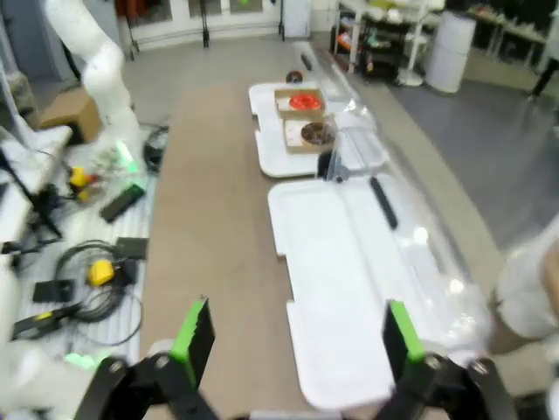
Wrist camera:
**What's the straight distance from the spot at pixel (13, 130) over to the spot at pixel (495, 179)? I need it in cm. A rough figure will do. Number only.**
276

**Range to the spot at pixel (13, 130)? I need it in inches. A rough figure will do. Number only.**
30

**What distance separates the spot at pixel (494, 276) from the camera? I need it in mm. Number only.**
1412

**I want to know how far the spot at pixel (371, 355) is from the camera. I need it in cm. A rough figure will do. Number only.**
46

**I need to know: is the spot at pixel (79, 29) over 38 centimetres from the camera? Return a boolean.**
True

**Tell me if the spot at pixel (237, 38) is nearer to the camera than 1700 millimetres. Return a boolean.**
False

